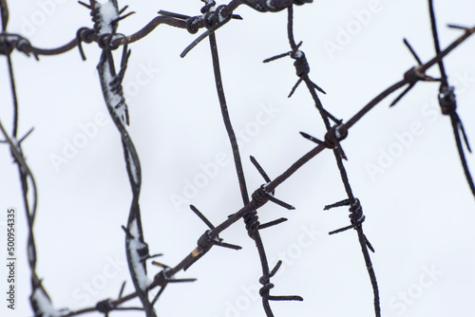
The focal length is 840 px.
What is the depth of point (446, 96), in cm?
41.0
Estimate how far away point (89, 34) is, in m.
0.459
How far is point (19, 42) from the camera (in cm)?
46.5
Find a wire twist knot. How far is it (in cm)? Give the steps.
Location: (447, 100)
Opposite edges: (446, 85), (448, 114)
Size in the image = sqrt((448 - 446)^2 + (114 - 85)^2) = 29 px
True size ≈ 1.4 cm
Distance from the camera = focal length * true size / size in the image = 840 * 1.4 / 29 = 40.6 cm
